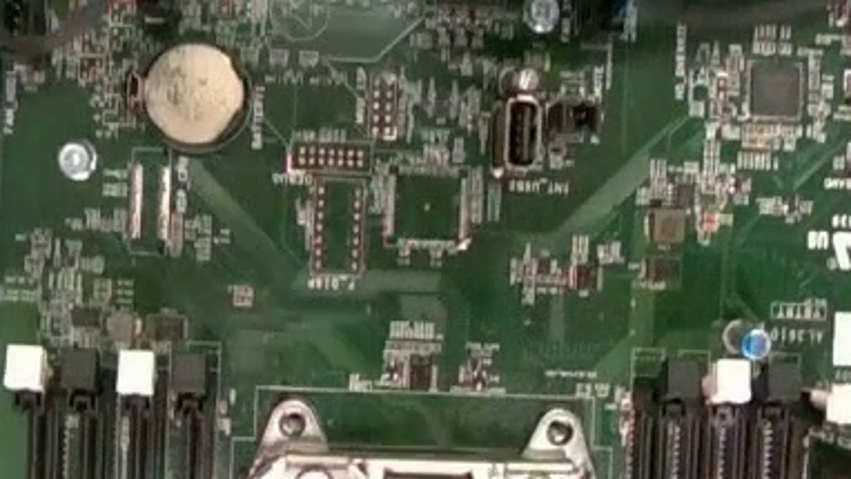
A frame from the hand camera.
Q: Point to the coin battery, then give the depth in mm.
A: column 197, row 92, 176mm
